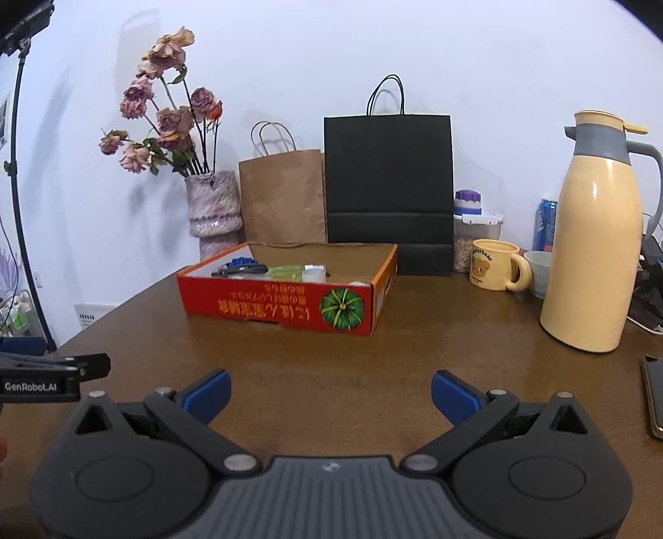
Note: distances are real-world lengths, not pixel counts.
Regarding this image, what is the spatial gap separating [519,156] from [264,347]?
686 mm

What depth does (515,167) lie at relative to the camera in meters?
0.59

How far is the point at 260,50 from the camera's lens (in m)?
0.57

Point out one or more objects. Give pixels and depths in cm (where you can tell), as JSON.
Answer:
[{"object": "cream thermos jug", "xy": [597, 257]}, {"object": "bear mug", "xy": [497, 265], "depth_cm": 49.5}, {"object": "bowl", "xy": [538, 267], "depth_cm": 44.1}, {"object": "phone", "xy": [654, 398]}]

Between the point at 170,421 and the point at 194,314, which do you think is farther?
the point at 194,314

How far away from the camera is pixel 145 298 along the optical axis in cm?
58.3

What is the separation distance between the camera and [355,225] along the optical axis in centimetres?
60.4

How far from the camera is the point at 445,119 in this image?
0.49 m

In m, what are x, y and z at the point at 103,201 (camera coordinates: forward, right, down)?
(0.817, -0.798, -0.343)

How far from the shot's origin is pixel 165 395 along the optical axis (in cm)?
8.5

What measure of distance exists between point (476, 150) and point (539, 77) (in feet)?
0.95

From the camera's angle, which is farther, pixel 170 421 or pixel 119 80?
pixel 119 80

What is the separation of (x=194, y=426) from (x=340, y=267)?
556mm

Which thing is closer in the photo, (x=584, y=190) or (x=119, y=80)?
(x=584, y=190)

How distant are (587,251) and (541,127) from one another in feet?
1.56

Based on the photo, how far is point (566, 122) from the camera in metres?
0.50

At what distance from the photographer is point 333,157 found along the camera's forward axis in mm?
565

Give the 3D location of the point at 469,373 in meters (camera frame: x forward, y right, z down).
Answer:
(0.306, 0.148, 0.080)
